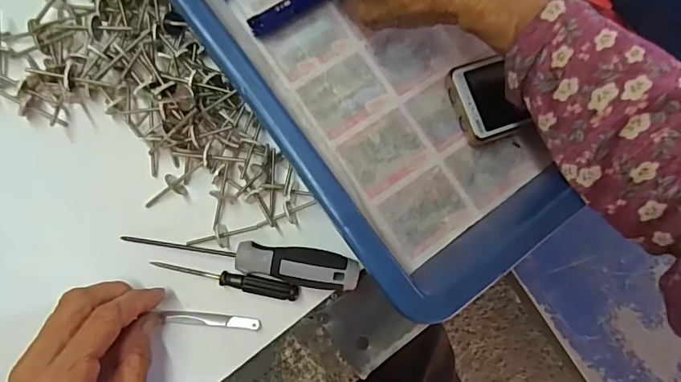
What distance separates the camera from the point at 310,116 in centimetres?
31.3

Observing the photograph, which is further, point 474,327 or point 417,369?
point 474,327

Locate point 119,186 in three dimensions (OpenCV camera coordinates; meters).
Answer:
(-0.213, -0.004, 0.450)

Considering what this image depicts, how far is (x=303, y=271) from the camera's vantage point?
287 millimetres

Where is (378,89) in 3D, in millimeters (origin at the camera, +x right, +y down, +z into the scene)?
(26, -70, 324)

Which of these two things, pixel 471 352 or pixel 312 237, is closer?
pixel 312 237

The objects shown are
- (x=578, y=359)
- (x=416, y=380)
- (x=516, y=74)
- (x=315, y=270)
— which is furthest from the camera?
(x=578, y=359)

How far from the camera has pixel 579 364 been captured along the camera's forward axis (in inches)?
35.79

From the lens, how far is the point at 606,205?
247 mm

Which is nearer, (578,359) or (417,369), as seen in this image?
(417,369)

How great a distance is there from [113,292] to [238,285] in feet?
0.23

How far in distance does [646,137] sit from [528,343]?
917mm

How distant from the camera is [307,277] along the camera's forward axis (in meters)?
0.29

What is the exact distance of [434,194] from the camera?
1.040ft

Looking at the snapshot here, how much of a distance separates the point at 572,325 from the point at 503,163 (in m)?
0.73

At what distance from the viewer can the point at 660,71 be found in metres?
0.23

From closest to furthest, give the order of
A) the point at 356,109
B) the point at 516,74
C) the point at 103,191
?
the point at 516,74 < the point at 356,109 < the point at 103,191

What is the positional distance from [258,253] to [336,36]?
16.0cm

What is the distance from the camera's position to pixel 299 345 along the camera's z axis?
30.2cm

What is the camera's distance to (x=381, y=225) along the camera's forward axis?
30.9 cm

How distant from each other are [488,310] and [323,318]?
0.81 metres

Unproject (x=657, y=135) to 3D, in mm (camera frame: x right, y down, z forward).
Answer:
(152, -27, 224)

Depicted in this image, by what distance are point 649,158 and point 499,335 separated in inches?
34.70
